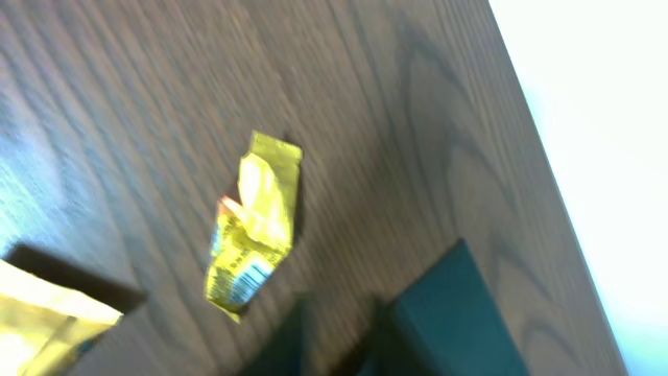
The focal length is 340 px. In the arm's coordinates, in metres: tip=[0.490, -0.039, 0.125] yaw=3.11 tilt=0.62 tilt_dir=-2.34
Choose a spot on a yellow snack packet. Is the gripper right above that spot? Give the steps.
Yellow snack packet: pixel (252, 244)
Where the gripper would land: (253, 246)
Offset right in the image ~ 0.000 m
Offset up in the image ~ 0.001 m
Image right, in the arm's axes = (cos(yaw), sin(yaw)) = (cos(3.11), sin(3.11)) = (-1.000, 0.032)
Image up, in the arm's axes = (-sin(yaw), cos(yaw)) = (-0.032, -1.000)
Move = offset right * image right + offset up * image up = 0.000 * (-1.000, 0.032) + 0.001 * (-0.032, -1.000) = (0.000, -0.001) m
Goal = tip + move = (0.490, -0.039) + (0.000, -0.001) = (0.490, -0.040) m
Distance to move = sqrt(0.000**2 + (-0.001)**2) = 0.001 m
Lined up (within 0.02 m)? 0.001 < 0.02, so yes
